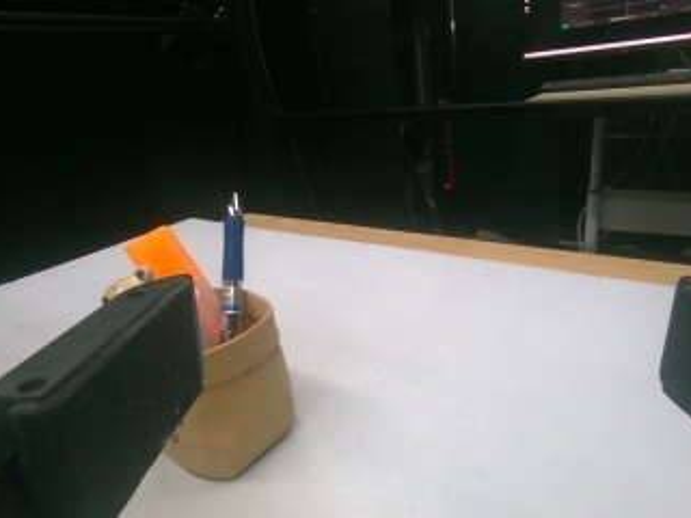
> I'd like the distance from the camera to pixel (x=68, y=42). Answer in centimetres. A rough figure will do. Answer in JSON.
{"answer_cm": 109}
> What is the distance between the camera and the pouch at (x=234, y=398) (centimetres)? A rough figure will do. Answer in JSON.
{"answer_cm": 23}
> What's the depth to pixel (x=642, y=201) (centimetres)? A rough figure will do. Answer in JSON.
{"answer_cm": 151}
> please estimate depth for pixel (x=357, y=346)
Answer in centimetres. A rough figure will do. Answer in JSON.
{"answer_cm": 35}
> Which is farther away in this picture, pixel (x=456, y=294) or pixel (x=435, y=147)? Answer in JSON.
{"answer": "pixel (x=435, y=147)"}
